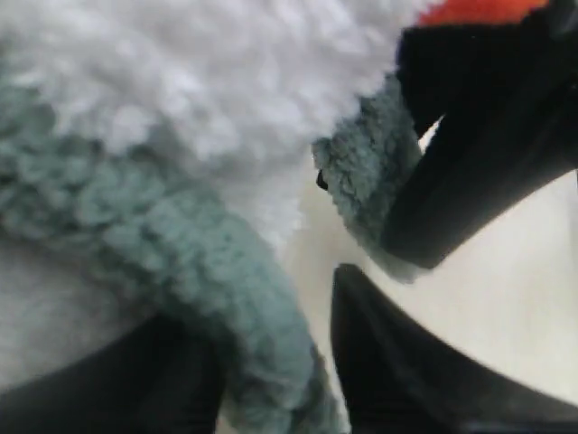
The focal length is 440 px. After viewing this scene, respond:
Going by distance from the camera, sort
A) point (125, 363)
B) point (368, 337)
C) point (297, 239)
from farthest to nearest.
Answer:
point (297, 239)
point (368, 337)
point (125, 363)

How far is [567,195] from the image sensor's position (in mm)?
367

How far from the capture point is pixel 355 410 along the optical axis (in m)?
0.10

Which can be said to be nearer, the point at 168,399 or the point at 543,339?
the point at 168,399

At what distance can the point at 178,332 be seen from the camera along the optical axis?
82mm

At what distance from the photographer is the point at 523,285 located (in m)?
0.29

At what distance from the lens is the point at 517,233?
309 mm

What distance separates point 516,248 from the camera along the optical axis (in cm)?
30.1

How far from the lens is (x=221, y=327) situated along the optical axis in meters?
0.08

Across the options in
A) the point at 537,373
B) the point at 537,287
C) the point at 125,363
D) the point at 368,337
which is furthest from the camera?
the point at 537,287

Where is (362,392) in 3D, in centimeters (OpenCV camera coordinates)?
(1.6, 4.3, 9.8)

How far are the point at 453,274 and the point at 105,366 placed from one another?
9.13 inches

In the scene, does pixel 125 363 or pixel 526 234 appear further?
pixel 526 234

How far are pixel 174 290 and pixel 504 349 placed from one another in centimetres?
23.4

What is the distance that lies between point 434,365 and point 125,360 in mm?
47

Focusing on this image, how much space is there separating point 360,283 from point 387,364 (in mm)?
25

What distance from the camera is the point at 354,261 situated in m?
0.23

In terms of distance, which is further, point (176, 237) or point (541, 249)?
point (541, 249)

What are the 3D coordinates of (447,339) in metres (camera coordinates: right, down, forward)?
(0.085, 0.075, 0.237)

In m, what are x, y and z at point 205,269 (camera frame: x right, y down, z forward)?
(-0.015, 0.013, 0.079)

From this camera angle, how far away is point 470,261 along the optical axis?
273 millimetres

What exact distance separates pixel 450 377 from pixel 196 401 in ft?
0.14

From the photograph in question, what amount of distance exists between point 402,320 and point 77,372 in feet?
0.19
